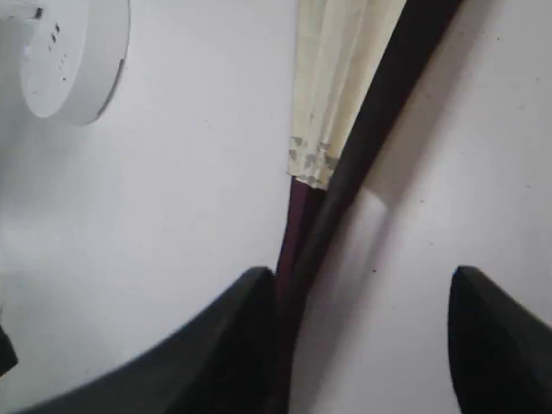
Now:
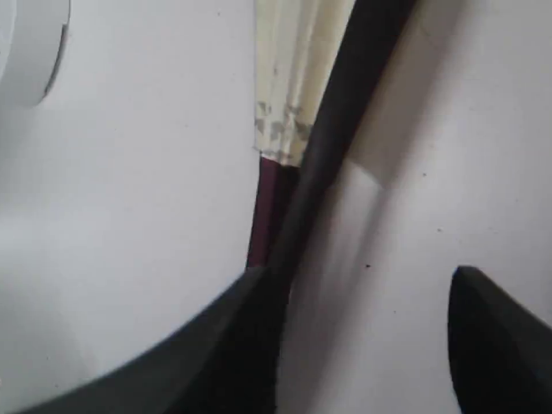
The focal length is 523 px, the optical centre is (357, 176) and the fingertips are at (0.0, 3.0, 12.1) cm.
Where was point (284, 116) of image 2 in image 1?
[317, 150]
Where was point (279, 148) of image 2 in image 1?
[311, 174]
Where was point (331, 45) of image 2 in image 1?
[356, 99]
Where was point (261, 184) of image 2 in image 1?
[292, 201]
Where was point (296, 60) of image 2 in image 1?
[329, 109]
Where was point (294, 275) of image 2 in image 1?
[315, 277]
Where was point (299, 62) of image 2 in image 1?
[331, 110]
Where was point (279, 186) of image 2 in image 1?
[309, 204]
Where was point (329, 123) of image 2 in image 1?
[352, 158]
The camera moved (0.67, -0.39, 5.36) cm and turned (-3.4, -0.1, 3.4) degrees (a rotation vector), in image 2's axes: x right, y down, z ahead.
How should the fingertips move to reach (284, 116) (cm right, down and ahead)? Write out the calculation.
Same point in image 1: (317, 150)
Lens distortion: small
Without the rotation = (317, 150) rotated by (3.4, 0.1, -3.4) degrees = (315, 121)
Disparity in x = 315 - 284 = 31 px
Pixels from centre = 315 - 357 = -42 px
Depth = (focal length * move right - pixels from centre * move ahead) / disparity = (523 * 0.67 - (-42) * 5.36) / 31 = (350.41 - (-225.12)) / 31 = 575.53 / 31 = 18.6 cm
Right of the camera = (x - centre x) * depth / focal length = (284 - 357) * 18.6 / 523 = -2.6 cm
Down from the camera = (y - centre y) * depth / focal length = (116 - 176) * 18.6 / 523 = -2.1 cm
Offset = (right, down, depth) - fingertips = (-2.6, -2.1, 18.6) - (0.0, 3.0, 12.1) = (-2.6, -5.1, 6.5) cm
If I closed now, would that point be between the fingertips? no
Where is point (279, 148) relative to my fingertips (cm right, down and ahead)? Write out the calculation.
Same point in image 1: (311, 174)
Lens distortion: small
Without the rotation = (311, 174) rotated by (3.4, 0.1, -3.4) degrees = (311, 146)
Disparity in x = 311 - 279 = 32 px
Pixels from centre = 311 - 357 = -46 px
Depth = (focal length * move right - pixels from centre * move ahead) / disparity = (523 * 0.67 - (-46) * 5.36) / 32 = (350.41 - (-246.56)) / 32 = 596.97 / 32 = 18.7 cm
Right of the camera = (x - centre x) * depth / focal length = (279 - 357) * 18.7 / 523 = -2.8 cm
Down from the camera = (y - centre y) * depth / focal length = (148 - 176) * 18.7 / 523 = -1.0 cm
Offset = (right, down, depth) - fingertips = (-2.8, -1.0, 18.7) - (0.0, 3.0, 12.1) = (-2.8, -4.0, 6.6) cm
If I closed now, would that point be between the fingertips? no
